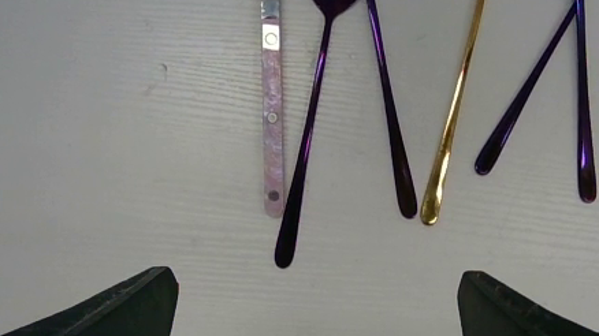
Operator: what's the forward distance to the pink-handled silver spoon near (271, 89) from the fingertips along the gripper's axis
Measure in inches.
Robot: Approx. 7.0 in.
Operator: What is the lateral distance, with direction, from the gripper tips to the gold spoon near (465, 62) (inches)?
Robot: It comes to 3.3 in right.
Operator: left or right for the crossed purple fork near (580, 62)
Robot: Right for the crossed purple fork near (580, 62).
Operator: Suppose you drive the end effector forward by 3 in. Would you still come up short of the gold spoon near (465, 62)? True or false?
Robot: true
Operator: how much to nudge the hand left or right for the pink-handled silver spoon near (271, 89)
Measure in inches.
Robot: For the pink-handled silver spoon near (271, 89): 1.3 in left.
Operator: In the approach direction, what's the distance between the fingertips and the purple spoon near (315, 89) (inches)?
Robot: Looks like 7.2 in.
